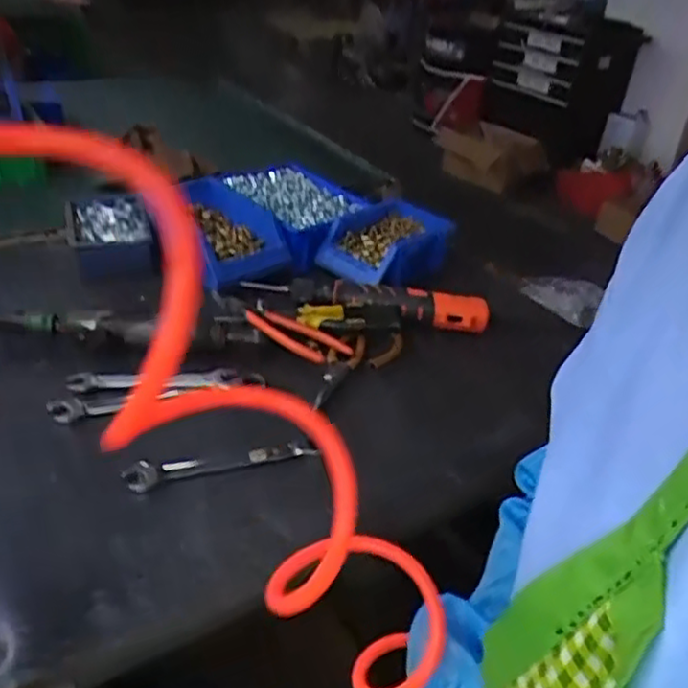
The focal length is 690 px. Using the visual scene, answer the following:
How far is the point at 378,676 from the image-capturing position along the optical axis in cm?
43.4

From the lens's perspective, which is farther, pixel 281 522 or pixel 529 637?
pixel 281 522

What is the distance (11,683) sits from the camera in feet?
1.348

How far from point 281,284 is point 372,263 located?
11.3cm

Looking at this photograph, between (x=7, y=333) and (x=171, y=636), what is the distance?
370 mm

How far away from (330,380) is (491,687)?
0.423 metres

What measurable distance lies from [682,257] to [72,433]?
1.703 feet

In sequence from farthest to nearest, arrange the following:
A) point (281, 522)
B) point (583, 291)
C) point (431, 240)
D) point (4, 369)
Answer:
point (583, 291)
point (431, 240)
point (4, 369)
point (281, 522)

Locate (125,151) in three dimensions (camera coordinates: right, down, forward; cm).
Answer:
(-6.5, -5.7, 20.5)

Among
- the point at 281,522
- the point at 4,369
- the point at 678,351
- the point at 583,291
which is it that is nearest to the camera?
the point at 678,351

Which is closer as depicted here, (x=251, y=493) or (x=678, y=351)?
(x=678, y=351)

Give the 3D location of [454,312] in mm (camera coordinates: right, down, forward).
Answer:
(124, -35, 776)

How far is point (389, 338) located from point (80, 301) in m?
0.389

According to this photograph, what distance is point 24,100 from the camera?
3.543 feet

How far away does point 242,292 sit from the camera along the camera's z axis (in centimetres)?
77.8

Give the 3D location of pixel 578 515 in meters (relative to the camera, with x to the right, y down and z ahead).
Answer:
(0.095, 0.069, 0.281)

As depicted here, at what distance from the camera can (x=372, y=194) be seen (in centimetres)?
109.1

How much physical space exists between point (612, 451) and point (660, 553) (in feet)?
0.179

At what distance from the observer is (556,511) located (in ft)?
0.978

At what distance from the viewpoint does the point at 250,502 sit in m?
0.550

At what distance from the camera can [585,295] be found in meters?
1.778

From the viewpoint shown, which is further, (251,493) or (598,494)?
(251,493)

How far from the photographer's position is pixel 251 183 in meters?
0.935
